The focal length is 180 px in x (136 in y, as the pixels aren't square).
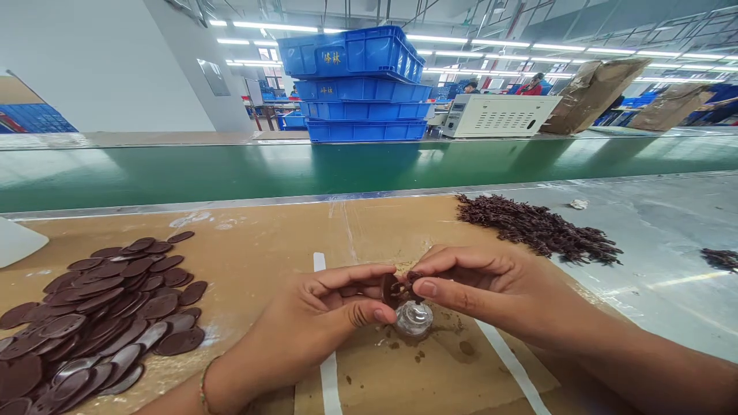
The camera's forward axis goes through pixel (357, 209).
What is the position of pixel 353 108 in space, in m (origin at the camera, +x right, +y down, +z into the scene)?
(-0.016, -0.566, 0.762)

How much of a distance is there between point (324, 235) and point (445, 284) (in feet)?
0.732

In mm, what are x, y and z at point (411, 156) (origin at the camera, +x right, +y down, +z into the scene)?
(314, -407, 1052)

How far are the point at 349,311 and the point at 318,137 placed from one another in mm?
939

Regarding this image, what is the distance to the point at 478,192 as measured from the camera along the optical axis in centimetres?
46.2

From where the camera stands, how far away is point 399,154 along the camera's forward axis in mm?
991

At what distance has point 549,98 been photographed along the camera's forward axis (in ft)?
3.131

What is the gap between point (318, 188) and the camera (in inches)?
45.23

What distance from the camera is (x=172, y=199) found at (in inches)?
50.59

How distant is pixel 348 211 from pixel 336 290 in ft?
0.747

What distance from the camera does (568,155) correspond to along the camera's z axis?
1.495 m

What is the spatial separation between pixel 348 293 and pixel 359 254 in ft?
0.354

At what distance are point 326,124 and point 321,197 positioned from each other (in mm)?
626

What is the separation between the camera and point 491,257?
0.125 meters

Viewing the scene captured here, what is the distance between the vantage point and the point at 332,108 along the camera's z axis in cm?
73.5

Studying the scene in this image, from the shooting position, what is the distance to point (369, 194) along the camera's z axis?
0.436 meters

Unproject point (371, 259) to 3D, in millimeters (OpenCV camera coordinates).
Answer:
(22, 100, 268)
